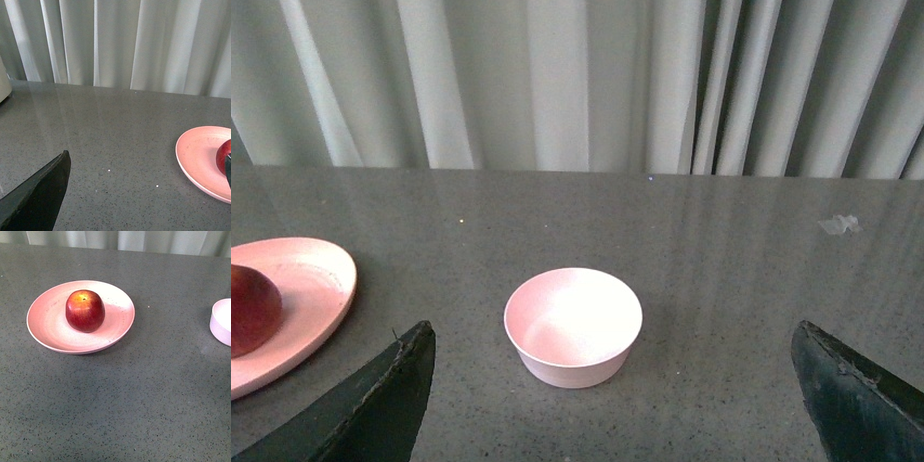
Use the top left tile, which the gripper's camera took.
At what distance from the camera does the plate at (x=198, y=156) appear? No need to be exact. Say it as you would aloud.
Answer: forty-three centimetres
From this vantage point, how far off is the spot at (x=74, y=17)? No need to be exact. Say it as you would aloud.
Answer: sixty-six centimetres
Which is farther from the spot the photo was taken from, the spot at (x=156, y=48) or the spot at (x=193, y=184)?
Answer: the spot at (x=156, y=48)
Verify: the spot at (x=160, y=182) has smaller depth from the camera than the spot at (x=168, y=143). Return a boolean.
Answer: true
distance from the plate at (x=198, y=156) to the spot at (x=33, y=158)? No need to be exact. Say it as you would aloud.
Answer: thirty-eight centimetres
Distance of the spot at (x=33, y=158) from the lens? No need to be exact. Say it as you would aloud.
Answer: forty-five centimetres
Tell me if the spot at (x=188, y=158) is beyond 70 centimetres from the camera. Return a boolean.
Answer: false
